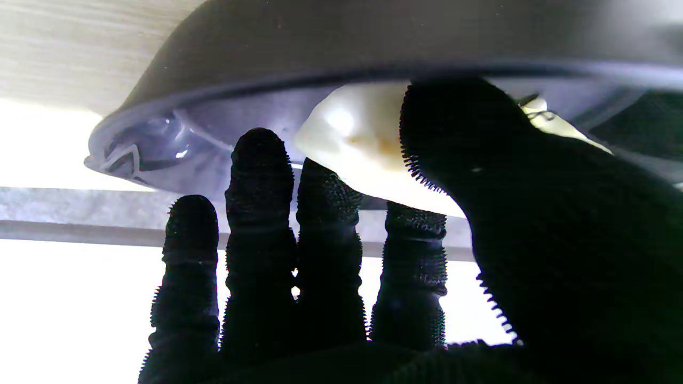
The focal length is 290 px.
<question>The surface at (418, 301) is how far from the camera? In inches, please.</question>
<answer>4.0</answer>
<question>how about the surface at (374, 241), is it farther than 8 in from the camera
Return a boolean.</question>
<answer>True</answer>
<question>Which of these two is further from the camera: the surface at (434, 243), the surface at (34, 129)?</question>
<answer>surface at (34, 129)</answer>
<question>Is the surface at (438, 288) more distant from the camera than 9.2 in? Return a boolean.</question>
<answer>False</answer>
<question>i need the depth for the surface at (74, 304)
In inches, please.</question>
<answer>13.3</answer>
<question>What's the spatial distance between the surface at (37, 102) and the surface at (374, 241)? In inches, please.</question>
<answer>15.6</answer>
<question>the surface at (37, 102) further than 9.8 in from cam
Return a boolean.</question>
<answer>False</answer>
